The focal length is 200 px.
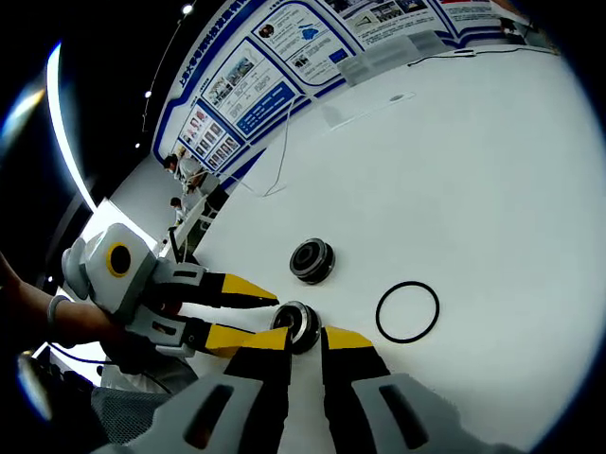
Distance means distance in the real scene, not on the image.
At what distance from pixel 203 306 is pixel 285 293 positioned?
217 mm

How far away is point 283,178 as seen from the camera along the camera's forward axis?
0.447 meters

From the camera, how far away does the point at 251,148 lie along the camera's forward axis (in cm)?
269.1

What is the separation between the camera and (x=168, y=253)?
5.015 feet

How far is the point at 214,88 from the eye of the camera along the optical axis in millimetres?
1906

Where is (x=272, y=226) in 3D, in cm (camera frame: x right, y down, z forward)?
(-5.6, -1.2, 32.2)

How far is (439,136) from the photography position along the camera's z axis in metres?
0.189

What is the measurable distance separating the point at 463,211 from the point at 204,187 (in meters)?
2.471

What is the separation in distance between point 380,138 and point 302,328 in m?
0.291

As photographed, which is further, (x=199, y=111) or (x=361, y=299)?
(x=199, y=111)

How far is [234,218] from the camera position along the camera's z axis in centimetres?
51.6

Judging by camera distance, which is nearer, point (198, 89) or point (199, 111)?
point (198, 89)

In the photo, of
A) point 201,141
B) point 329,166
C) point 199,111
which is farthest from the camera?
point 201,141

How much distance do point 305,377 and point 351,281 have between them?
0.287ft

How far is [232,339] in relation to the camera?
0.391 feet

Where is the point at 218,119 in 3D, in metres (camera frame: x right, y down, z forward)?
(-1.266, -1.643, 2.334)

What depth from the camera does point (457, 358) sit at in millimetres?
71

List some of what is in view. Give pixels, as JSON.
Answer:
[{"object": "loose black rubber ring", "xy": [409, 312]}]
